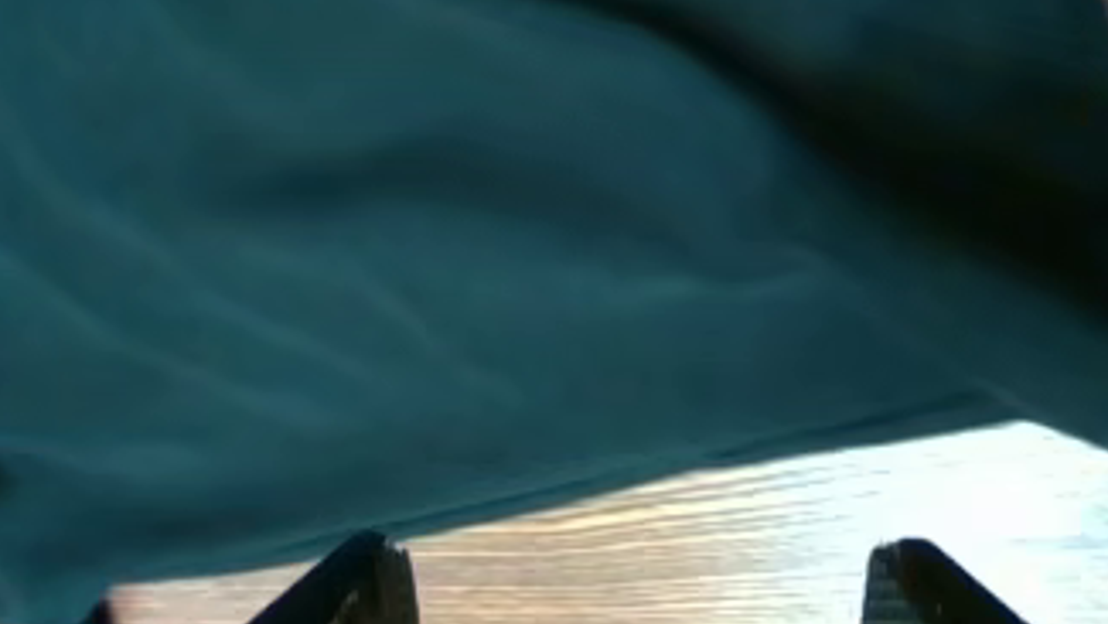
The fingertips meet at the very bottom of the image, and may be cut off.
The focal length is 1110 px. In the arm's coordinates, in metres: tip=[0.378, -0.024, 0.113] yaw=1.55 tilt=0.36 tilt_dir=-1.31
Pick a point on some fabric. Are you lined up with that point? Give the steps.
Fabric: at (346, 73)
Where the gripper would land: (875, 67)
Error right in the picture ≈ -0.111 m
Error up in the picture ≈ -0.018 m
Picture right, in the arm's axes = (cos(yaw), sin(yaw)) = (cos(1.55), sin(1.55)) = (0.021, 1.000)
Picture up, in the arm's axes = (-sin(yaw), cos(yaw)) = (-1.000, 0.021)
Move = error right × picture right + error up × picture up = -0.111 × (0.021, 1.000) + (-0.018) × (-1.000, 0.021) = (0.016, -0.111) m
Target = tip + move = (0.378, -0.024) + (0.016, -0.111) = (0.394, -0.135) m
Distance to move = √(0.016² + (-0.111)²) = 0.112 m
Lined up (within 0.02 m)? 0.112 ≥ 0.02, so no
